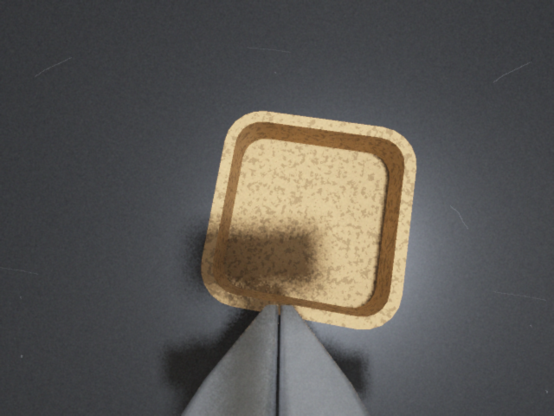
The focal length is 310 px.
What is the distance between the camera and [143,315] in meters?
0.17

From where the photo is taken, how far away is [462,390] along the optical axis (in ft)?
0.52

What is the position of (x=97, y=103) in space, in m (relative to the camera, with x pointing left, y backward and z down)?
(0.109, -0.190, -0.063)

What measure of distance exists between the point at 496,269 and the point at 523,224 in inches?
1.12

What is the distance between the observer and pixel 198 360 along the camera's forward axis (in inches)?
6.56

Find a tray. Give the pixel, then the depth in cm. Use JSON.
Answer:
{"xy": [311, 218], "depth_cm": 17.1}

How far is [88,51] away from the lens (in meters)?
0.20

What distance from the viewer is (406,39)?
0.19 metres

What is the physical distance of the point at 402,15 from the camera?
0.19 metres

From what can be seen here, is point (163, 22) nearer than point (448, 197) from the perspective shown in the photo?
No

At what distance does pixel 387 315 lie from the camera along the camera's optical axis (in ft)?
0.46

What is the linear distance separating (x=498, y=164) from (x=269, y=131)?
0.13 meters

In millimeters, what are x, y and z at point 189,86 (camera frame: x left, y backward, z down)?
(53, -189, -73)

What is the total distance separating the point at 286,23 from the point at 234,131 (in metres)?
0.09

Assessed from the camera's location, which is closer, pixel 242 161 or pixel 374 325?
pixel 374 325

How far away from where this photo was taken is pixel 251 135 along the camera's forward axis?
169 mm

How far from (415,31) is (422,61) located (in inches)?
0.75

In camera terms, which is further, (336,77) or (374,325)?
(336,77)
